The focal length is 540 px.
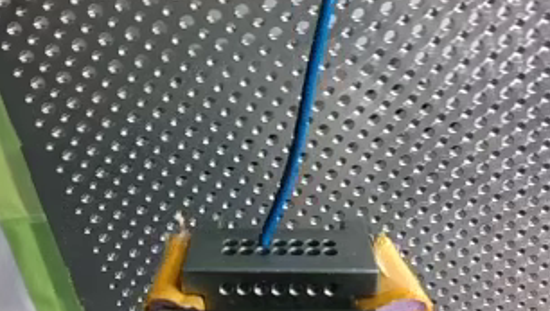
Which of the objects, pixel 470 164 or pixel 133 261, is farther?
pixel 133 261

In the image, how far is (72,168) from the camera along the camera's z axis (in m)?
0.43

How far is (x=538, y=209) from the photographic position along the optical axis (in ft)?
1.50

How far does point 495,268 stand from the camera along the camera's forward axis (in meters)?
0.48

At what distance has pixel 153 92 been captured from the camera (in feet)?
1.33

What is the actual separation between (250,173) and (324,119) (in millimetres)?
74

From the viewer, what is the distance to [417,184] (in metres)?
0.44

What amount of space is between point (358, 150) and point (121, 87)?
189mm

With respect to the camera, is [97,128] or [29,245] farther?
[29,245]

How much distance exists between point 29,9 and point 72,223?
6.88 inches

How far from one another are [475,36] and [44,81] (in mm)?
316

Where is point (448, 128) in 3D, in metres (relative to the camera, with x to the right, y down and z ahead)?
(0.135, -0.021, 0.424)

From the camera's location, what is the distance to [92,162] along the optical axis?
1.411 ft

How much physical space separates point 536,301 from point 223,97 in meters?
0.34

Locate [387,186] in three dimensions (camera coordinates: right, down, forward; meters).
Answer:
(0.093, 0.025, 0.448)

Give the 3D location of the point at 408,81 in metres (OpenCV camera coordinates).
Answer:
(0.100, -0.055, 0.408)

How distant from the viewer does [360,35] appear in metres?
0.39

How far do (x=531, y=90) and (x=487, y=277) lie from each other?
0.17 meters

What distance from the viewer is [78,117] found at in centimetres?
41.4

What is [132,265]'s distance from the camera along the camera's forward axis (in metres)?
0.47

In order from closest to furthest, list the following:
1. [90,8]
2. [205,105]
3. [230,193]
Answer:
[90,8] < [205,105] < [230,193]

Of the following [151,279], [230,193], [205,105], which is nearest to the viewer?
[205,105]
